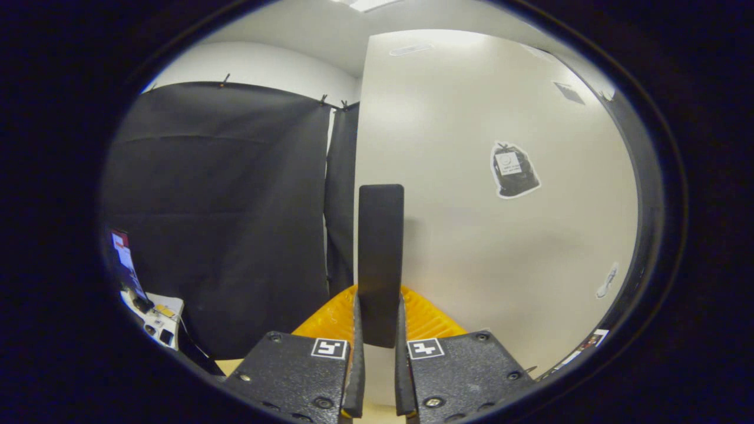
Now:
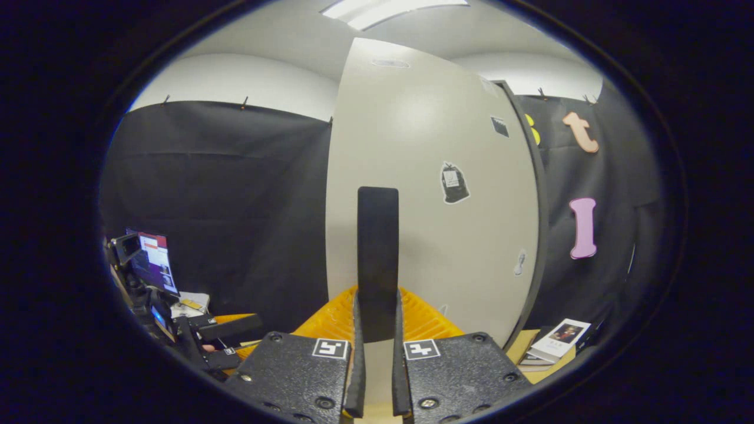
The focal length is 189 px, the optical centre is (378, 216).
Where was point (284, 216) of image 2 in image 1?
[262, 207]
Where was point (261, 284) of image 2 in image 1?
[239, 287]
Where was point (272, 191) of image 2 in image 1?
[249, 178]
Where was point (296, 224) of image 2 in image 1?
[274, 217]
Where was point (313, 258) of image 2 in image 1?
[297, 257]
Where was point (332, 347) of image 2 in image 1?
on the gripper
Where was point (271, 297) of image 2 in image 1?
[251, 303]
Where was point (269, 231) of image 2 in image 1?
[245, 226]
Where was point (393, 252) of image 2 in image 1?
moved
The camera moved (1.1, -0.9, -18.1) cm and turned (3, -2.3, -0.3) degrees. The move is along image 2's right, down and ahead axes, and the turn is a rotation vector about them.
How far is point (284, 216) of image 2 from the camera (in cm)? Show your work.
Match in image 1: (262, 207)
Lens distortion: too large to triangulate
Depth ≈ 97.2 cm
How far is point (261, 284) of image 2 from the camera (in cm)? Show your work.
Match in image 1: (239, 287)
Lens distortion: too large to triangulate
Depth ≈ 85.7 cm
